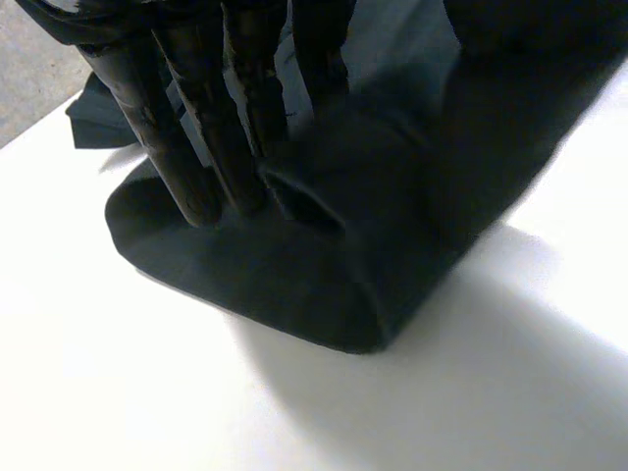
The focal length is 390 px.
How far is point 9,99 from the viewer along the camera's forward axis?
615mm

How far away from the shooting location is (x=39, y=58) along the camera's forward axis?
61.7cm

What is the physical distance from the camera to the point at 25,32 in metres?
0.595

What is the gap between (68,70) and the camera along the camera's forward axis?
2.109 ft

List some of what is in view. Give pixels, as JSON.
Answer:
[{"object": "cloth", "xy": [295, 285]}]

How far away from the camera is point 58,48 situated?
0.626 m

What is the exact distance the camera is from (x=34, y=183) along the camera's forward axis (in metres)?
0.487

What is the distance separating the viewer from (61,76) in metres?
0.641

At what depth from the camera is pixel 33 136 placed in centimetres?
59.9

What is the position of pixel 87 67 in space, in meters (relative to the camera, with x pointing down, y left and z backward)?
(-0.296, 0.391, -0.658)

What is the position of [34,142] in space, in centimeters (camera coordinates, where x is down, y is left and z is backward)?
(-14.7, 42.8, -58.3)
